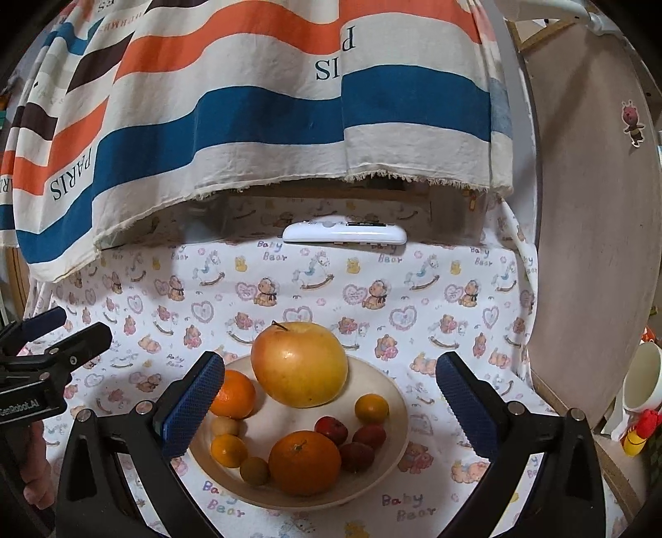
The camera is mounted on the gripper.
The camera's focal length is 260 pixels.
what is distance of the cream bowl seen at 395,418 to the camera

191 mm.

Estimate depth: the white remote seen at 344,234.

275 mm.

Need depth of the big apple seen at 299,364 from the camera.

199 mm.

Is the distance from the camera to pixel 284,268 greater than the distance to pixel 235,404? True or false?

True.

